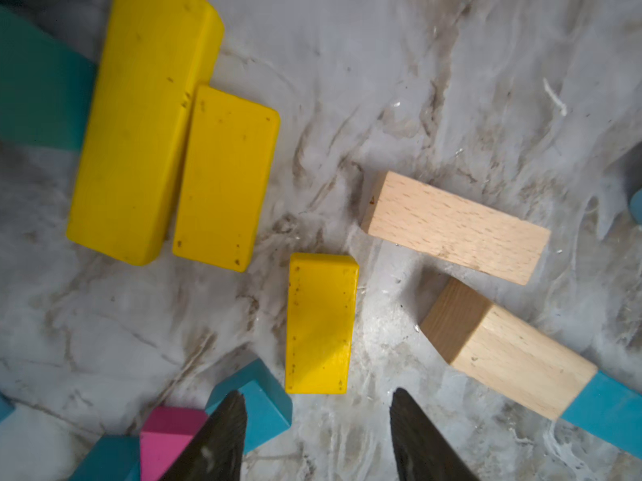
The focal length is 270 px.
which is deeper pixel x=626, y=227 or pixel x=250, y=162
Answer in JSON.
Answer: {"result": "pixel x=626, y=227"}
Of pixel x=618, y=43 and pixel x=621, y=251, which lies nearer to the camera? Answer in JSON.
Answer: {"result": "pixel x=618, y=43"}
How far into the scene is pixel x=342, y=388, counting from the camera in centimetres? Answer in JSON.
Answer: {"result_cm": 12.2}
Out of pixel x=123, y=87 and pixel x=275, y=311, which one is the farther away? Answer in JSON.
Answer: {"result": "pixel x=275, y=311"}
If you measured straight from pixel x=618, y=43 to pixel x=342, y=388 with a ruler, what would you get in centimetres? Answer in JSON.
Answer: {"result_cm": 17.7}
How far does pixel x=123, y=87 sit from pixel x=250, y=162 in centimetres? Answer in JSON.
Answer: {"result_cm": 4.6}
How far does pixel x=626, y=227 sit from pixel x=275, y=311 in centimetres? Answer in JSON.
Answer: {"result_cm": 17.2}
